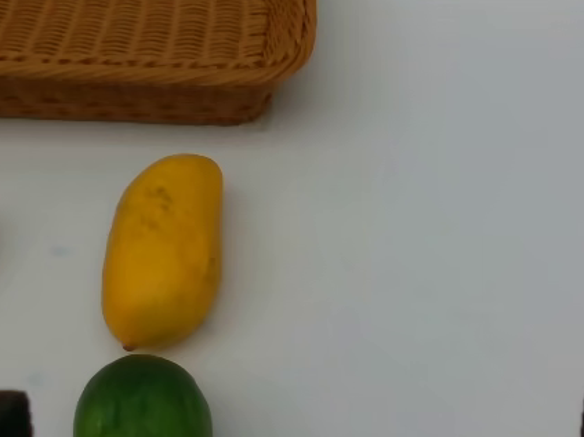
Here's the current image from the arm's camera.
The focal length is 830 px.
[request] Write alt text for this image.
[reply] A yellow mango on a white surface between a woven basket and a round green object.
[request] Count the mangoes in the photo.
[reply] There is one mango.
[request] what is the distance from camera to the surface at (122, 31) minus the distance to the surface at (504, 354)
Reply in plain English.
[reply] It's 16.1 centimeters farther away.
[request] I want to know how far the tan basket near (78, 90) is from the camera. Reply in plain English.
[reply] Around 48.6 centimeters.
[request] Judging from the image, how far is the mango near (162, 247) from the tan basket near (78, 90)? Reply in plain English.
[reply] Around 13.5 centimeters, point to point.
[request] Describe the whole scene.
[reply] A yellow-orange mango lies on a plain white surface, with a rounded green object just below it at the bottom edge. Part of a brown woven basket is visible at the top left, and the right side of the surface is mostly empty.
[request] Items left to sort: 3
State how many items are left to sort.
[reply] There are 3 items left to sort.
